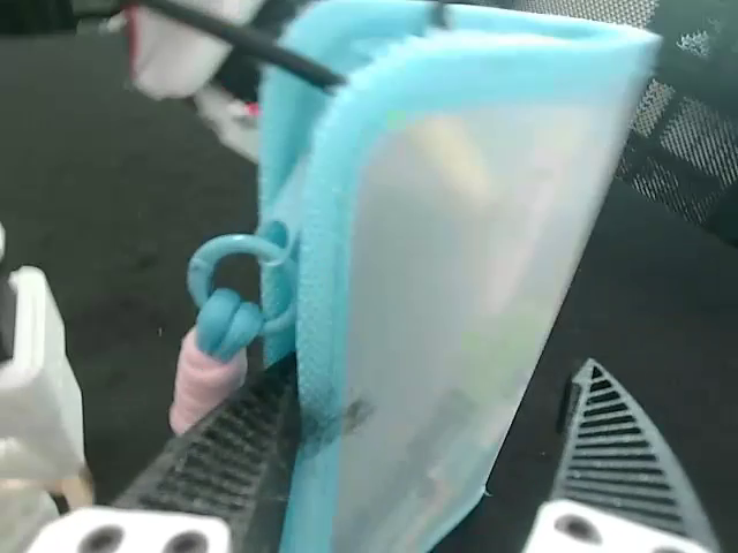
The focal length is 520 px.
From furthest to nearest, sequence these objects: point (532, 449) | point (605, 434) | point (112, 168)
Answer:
1. point (112, 168)
2. point (532, 449)
3. point (605, 434)

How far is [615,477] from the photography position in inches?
3.40

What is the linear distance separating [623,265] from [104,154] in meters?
0.39

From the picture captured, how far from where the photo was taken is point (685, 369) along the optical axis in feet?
1.06

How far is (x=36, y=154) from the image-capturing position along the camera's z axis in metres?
0.39

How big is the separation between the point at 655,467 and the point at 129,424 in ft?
0.77

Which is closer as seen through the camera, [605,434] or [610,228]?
[605,434]

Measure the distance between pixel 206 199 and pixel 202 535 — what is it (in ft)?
1.06

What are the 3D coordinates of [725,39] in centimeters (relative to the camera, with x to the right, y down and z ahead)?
(30.6, -19.5, 43.8)

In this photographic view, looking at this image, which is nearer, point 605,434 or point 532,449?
point 605,434

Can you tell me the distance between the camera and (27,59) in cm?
47.1

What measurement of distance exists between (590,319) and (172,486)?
1.030 ft

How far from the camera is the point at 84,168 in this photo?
15.01 inches

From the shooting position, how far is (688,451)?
286mm

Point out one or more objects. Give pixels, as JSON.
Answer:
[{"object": "mesh panel", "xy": [680, 128]}]

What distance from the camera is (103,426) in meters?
0.25

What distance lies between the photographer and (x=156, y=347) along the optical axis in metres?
0.28

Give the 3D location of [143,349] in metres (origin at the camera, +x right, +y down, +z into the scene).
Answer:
(-0.118, 0.043, 0.284)
